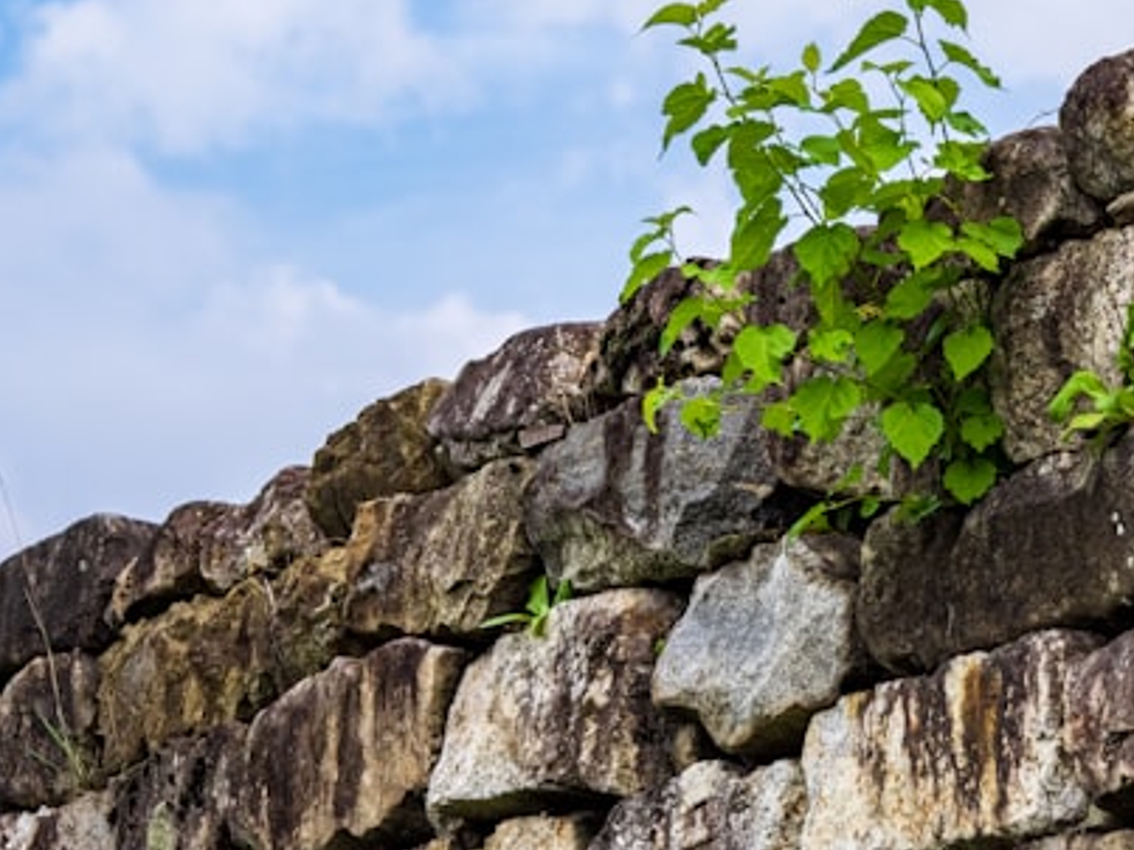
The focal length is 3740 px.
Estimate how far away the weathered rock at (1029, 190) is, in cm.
730.5
